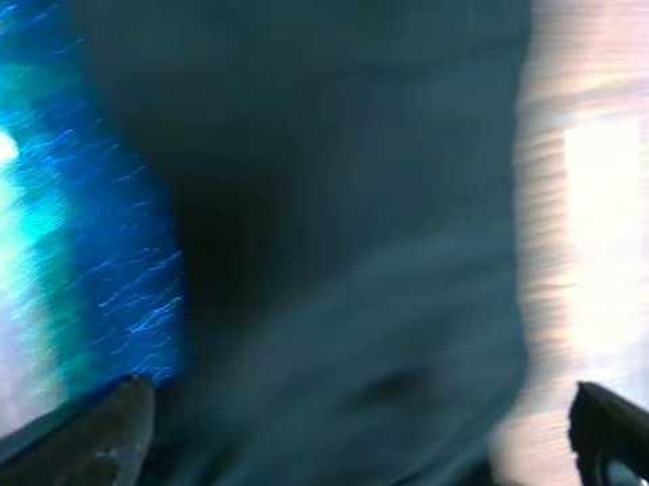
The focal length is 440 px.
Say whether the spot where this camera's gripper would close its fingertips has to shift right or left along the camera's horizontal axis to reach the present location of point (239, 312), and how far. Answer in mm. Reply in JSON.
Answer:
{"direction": "left", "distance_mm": 49}

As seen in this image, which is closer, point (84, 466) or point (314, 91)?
point (84, 466)

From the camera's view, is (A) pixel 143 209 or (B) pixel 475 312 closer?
(A) pixel 143 209

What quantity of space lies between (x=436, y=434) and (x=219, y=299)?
149 millimetres

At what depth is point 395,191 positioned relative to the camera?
0.236 m

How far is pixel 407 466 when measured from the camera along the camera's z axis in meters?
0.253

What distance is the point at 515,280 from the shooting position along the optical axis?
10.24 inches

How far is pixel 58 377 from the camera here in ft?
0.704

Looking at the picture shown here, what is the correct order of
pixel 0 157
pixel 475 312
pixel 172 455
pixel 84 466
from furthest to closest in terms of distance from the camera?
pixel 475 312, pixel 172 455, pixel 0 157, pixel 84 466

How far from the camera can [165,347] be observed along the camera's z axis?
8.66 inches

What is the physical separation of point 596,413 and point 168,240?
0.188m

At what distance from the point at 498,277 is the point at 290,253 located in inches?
4.97

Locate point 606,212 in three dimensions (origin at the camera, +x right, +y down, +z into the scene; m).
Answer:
(0.182, -0.020, 0.269)

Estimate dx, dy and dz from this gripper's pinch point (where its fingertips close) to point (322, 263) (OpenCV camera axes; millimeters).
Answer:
(-7, -23, 137)

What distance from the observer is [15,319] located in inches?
8.25

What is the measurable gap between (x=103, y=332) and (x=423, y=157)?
18.4cm

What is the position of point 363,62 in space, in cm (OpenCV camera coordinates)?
(2.0, -9.3, 22.6)

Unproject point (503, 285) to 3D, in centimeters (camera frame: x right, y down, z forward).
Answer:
(10.9, 2.6, 25.9)

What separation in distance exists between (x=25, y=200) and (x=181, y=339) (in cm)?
9.3

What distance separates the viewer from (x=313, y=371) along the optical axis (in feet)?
0.775

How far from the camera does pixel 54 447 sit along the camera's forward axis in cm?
7.0

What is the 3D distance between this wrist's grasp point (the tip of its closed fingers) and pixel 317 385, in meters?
0.149

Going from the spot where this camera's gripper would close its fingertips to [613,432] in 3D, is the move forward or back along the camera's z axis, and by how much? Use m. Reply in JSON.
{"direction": "back", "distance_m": 0.020}

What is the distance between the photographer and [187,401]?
0.734 feet

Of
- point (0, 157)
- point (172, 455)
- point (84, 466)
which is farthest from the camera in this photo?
point (172, 455)

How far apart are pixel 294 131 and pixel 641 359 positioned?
10.99 inches

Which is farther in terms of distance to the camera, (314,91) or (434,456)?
(434,456)
